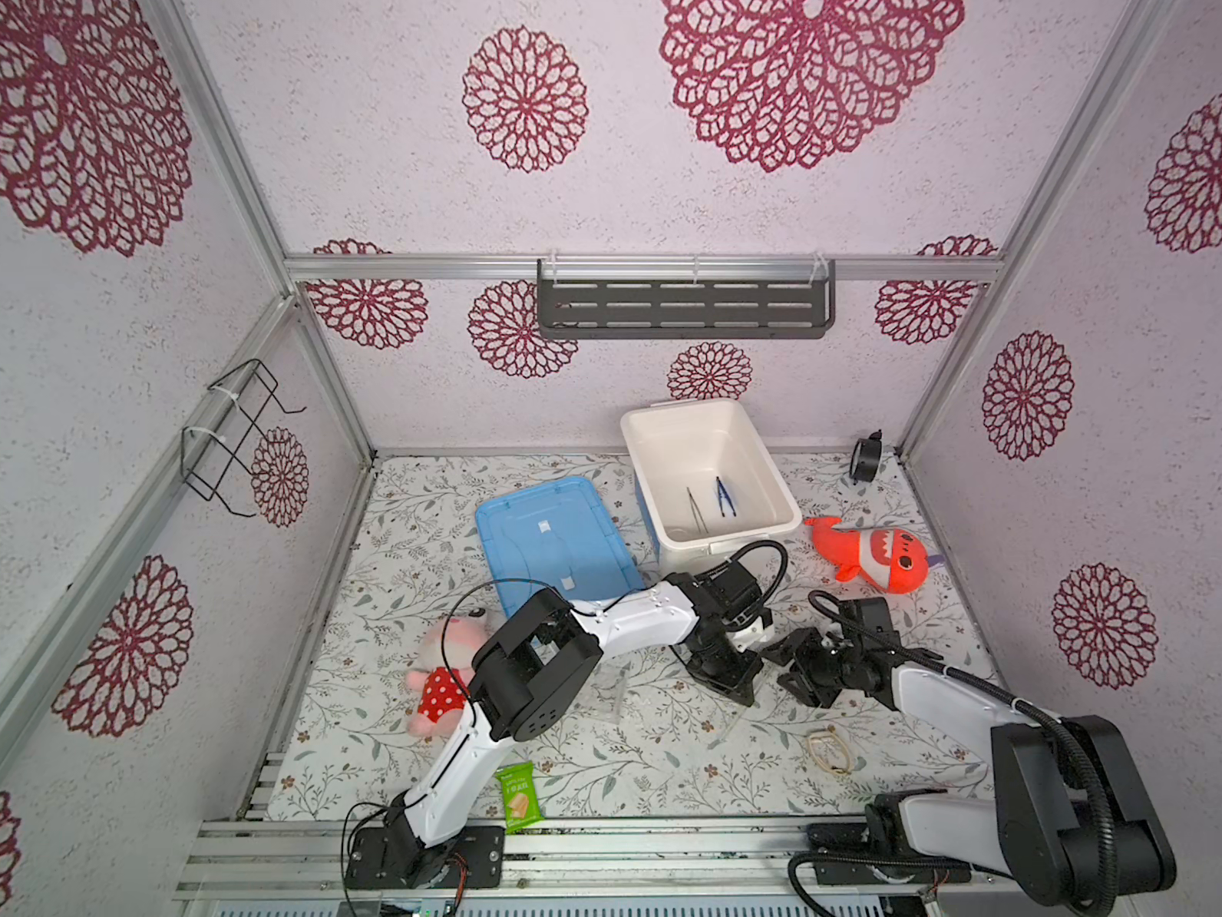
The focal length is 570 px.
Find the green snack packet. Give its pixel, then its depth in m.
(522, 803), 0.786 m
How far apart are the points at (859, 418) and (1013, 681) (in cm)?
57.3
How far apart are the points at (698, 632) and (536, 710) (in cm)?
25.2
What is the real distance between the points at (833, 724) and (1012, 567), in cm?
43.0
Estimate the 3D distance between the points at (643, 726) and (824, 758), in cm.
26.7
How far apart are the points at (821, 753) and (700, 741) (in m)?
0.178
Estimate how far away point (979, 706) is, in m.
0.528
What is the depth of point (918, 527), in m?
1.117
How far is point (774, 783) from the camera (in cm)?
81.9
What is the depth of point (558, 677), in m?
0.530
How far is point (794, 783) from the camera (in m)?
0.820
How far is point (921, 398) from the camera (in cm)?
118.2
